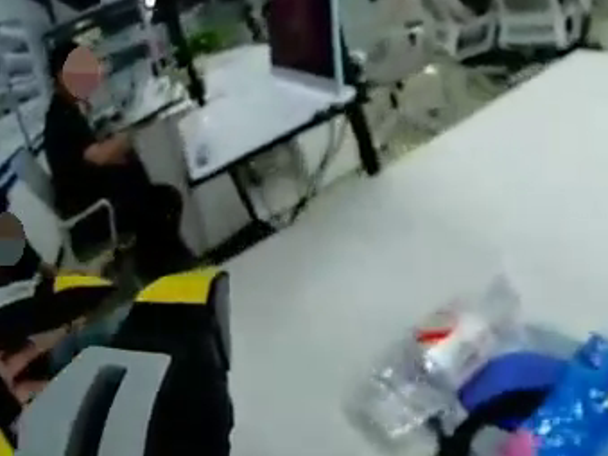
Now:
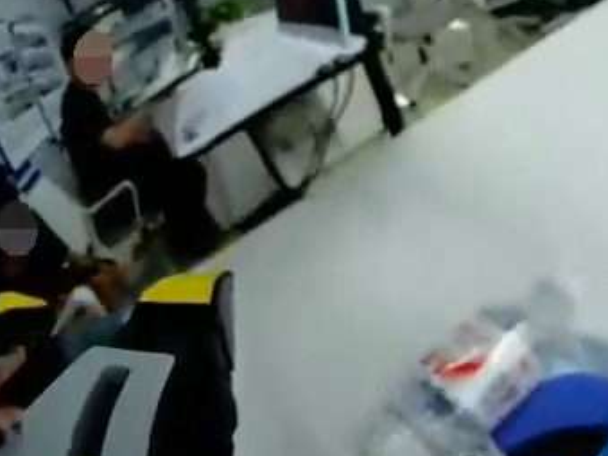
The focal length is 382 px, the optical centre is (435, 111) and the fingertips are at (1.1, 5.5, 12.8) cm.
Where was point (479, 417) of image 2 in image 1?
[451, 379]
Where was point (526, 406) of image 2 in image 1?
[484, 374]
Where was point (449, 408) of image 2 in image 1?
[426, 376]
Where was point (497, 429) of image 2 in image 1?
[462, 391]
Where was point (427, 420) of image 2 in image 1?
[410, 385]
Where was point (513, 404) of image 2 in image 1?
[474, 371]
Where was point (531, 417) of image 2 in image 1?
[490, 382]
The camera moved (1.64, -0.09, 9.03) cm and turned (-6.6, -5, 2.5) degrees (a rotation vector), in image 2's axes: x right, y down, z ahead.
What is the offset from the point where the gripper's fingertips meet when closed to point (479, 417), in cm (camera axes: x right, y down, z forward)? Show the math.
In image 1: (451, 379)
Lens distortion: too large to triangulate
Depth by eye ≈ 15.6 cm
Right of the camera ≈ 2.4 cm
Down from the camera ≈ 16.5 cm
Offset = (right, down, depth) − fingertips = (2.4, 16.5, 15.6) − (1.1, 5.5, 12.8) = (1.3, 11.0, 2.8) cm
Would closing now pinch that exact spot? no
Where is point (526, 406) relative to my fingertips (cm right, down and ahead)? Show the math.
In image 1: (484, 374)
Lens distortion: too large to triangulate
Depth by eye ≈ 17.5 cm
Right of the camera ≈ 5.5 cm
Down from the camera ≈ 17.8 cm
Offset = (right, down, depth) − fingertips = (5.5, 17.8, 17.5) − (1.1, 5.5, 12.8) = (4.4, 12.3, 4.7) cm
Would closing now pinch that exact spot? no
